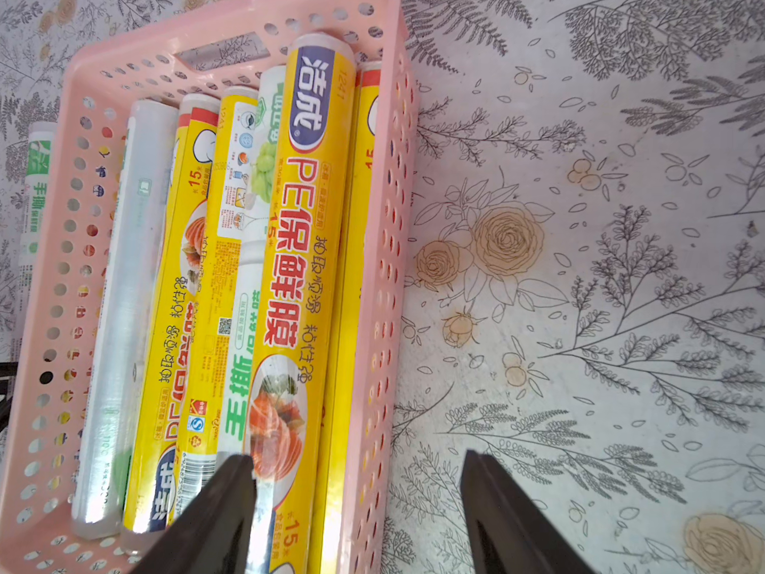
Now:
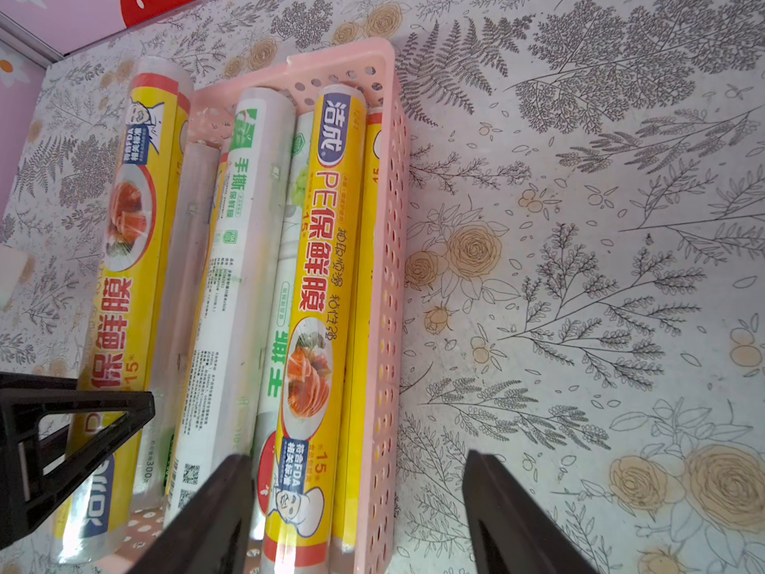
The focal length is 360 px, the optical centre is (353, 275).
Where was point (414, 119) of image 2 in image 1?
[426, 64]
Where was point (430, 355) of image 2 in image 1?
[450, 373]
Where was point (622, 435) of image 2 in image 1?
[703, 487]
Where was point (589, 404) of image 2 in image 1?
[659, 445]
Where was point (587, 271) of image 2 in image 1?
[661, 271]
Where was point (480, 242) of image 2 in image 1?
[514, 231]
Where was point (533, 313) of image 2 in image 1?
[585, 325]
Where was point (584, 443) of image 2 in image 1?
[651, 493]
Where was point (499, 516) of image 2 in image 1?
on the gripper
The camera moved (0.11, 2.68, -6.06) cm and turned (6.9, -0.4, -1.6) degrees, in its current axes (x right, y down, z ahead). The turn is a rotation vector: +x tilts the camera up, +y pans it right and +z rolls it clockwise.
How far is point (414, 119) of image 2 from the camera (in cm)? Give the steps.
Match in image 1: (426, 64)
Lens distortion: small, but non-square pixels can throw off triangulation
Depth by eye ≈ 32.0 cm
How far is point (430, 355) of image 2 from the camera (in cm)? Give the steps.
Match in image 1: (450, 373)
Lens distortion: small
Without the rotation = (450, 373) rotated by (-6.9, 0.4, 1.6) degrees = (453, 425)
Parallax in y = 425 - 355 = 70 px
Pixels from centre = 425 - 275 = 150 px
Depth = (focal length * move down - pixels from centre * move ahead) / parallax = (360 * 2.68 - 150 * (-6.06)) / 70 = (964.8 - (-909)) / 70 = 1873.8 / 70 = 26.8 cm
